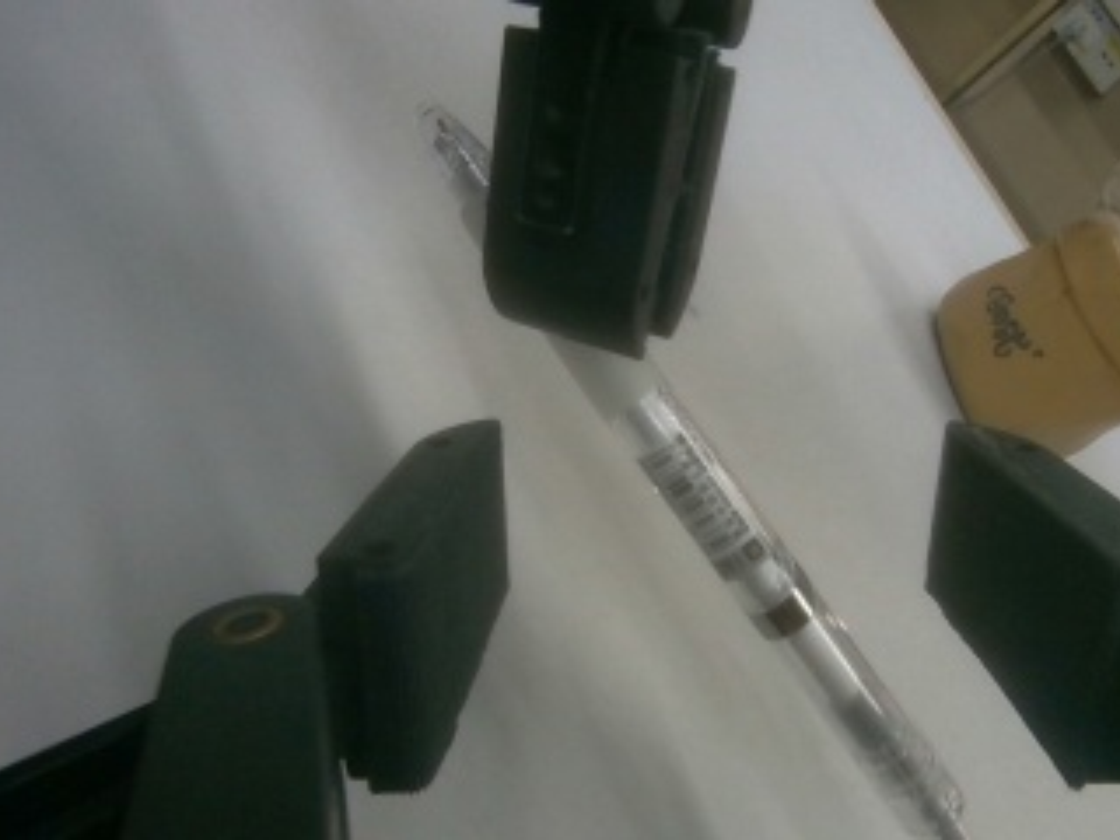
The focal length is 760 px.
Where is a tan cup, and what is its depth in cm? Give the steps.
Location: (1069, 358)
Opposite edges: (1030, 251), (1113, 425)
Size in the image = sqrt((1113 - 1030)^2 + (425 - 251)^2) = 193 px
Physical size: about 7.4 cm
Distance = focal length * physical size / size in the image = 760 * 7.4 / 193 = 29.1 cm
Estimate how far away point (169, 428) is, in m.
0.130
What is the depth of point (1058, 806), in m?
0.226
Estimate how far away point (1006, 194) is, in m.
1.659
